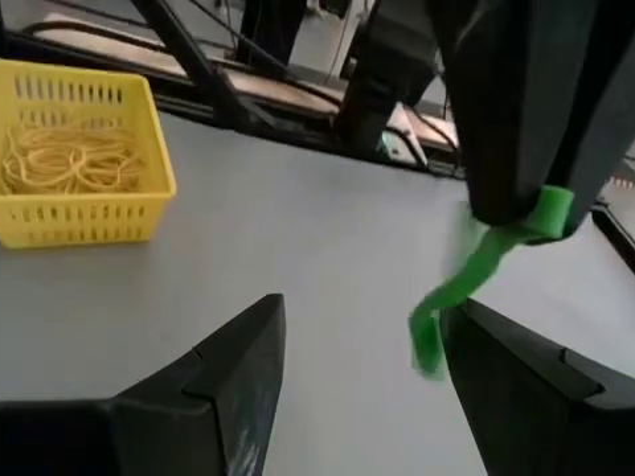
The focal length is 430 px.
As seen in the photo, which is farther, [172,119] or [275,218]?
[172,119]

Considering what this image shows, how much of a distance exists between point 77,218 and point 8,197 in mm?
40

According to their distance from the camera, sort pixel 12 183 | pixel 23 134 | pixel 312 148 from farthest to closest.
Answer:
pixel 312 148
pixel 23 134
pixel 12 183

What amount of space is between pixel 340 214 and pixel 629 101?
1.172 ft

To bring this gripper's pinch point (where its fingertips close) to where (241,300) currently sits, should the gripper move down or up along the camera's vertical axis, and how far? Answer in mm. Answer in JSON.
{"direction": "down", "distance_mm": 26}

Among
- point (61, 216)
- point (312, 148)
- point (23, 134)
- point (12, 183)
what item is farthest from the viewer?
point (312, 148)

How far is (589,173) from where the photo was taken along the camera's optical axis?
0.203ft

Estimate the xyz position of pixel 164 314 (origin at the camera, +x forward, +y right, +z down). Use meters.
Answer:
(0.281, -0.099, 0.049)

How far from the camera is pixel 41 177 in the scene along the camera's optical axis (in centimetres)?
29.5

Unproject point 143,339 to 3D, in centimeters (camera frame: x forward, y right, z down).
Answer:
(26.4, -10.6, 6.2)

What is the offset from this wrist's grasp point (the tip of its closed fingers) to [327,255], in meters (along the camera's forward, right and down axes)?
(0.264, -0.004, -0.004)

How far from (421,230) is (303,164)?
0.462 feet

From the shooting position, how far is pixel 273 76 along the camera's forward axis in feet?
1.899

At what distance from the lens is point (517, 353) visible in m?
0.073

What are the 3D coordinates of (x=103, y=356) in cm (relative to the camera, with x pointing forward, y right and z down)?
(24.9, -12.3, 6.8)

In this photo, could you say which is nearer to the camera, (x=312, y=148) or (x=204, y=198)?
(x=204, y=198)

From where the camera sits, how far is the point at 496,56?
0.066 m

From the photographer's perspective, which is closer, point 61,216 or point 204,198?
point 61,216

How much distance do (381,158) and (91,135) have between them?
30.1cm

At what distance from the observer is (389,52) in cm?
39.2

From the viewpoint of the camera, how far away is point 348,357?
307 mm

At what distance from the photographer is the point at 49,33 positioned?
0.463 metres

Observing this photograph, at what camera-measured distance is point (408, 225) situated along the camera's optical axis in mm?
446

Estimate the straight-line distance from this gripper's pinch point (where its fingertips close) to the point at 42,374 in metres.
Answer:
0.208

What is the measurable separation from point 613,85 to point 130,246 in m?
0.305

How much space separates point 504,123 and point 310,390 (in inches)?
9.69

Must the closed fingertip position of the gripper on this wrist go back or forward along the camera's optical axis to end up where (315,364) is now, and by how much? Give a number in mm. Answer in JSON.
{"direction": "forward", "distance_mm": 184}
